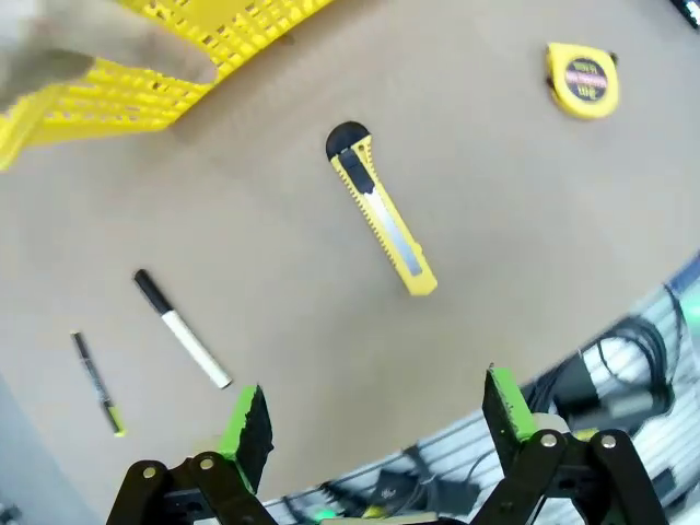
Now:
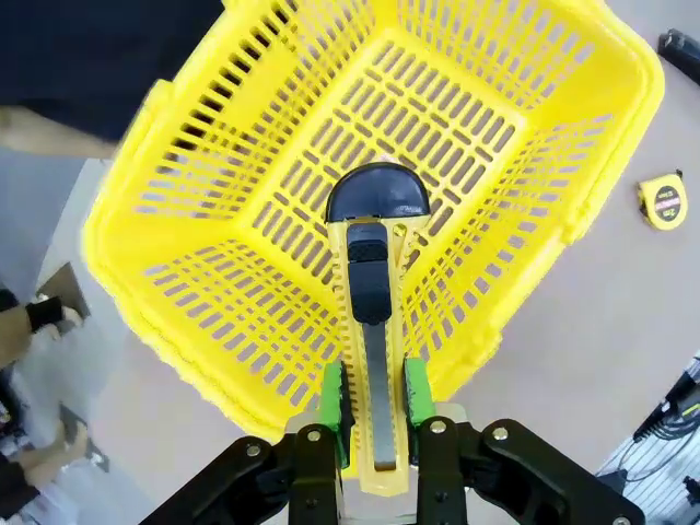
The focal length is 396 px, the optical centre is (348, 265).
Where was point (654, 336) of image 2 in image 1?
[538, 266]
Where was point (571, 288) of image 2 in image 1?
[418, 142]
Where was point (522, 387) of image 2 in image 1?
[318, 259]
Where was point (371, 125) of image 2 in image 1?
out of view
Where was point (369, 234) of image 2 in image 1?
moved
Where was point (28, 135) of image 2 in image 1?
out of view
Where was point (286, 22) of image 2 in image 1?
out of view
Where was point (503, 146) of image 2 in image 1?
out of view
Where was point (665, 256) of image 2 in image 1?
[577, 159]
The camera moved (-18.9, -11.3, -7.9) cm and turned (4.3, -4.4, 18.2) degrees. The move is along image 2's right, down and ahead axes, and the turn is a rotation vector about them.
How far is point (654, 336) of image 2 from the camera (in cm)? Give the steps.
Same point in image 1: (538, 266)
Lens distortion: too large to triangulate
Estimated depth: about 36.3 cm
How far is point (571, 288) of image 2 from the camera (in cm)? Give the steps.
Same point in image 1: (418, 142)
Lens distortion: too large to triangulate
Estimated depth: about 37.5 cm
